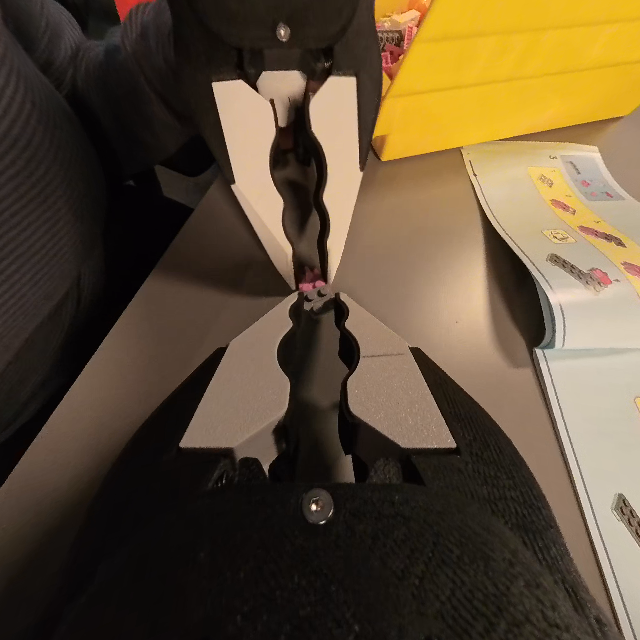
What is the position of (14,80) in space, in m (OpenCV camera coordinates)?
(-0.167, -0.131, 0.147)

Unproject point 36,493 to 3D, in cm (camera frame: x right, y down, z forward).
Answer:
(-12.8, 7.8, 12.1)

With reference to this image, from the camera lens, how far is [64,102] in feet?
0.634

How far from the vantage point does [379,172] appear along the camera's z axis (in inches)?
8.32

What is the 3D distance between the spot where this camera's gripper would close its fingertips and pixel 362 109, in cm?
9.5

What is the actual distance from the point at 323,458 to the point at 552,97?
305 millimetres

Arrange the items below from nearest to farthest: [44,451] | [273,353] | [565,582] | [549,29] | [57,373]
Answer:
1. [565,582]
2. [273,353]
3. [44,451]
4. [549,29]
5. [57,373]

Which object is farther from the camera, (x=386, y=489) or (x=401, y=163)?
(x=401, y=163)

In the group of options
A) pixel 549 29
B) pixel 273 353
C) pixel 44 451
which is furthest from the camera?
pixel 549 29

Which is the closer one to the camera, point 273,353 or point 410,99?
point 273,353

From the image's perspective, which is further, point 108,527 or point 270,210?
point 270,210

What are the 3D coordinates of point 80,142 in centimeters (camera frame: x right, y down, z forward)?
(-17.4, -12.9, 19.4)

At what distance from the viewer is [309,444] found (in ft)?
0.449

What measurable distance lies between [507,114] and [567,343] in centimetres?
18.0

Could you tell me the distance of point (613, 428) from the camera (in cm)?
14.9

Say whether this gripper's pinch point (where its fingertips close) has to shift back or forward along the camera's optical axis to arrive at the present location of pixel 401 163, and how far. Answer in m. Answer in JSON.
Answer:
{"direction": "forward", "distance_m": 0.063}

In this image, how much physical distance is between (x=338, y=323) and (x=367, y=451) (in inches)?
2.55

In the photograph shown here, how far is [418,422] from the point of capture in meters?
0.070

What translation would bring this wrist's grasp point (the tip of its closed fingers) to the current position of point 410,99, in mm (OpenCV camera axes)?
(56, -123, 14)

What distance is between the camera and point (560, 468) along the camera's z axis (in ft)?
0.462

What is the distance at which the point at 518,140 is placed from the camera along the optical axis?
0.781 feet

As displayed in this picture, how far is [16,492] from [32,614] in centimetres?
4.7

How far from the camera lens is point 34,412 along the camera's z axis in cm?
22.4

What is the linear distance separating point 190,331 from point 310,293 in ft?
0.236

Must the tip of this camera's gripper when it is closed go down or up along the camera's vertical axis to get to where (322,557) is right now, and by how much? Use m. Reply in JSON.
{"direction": "down", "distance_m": 0.052}

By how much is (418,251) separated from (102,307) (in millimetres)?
282

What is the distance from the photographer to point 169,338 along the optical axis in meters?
0.152
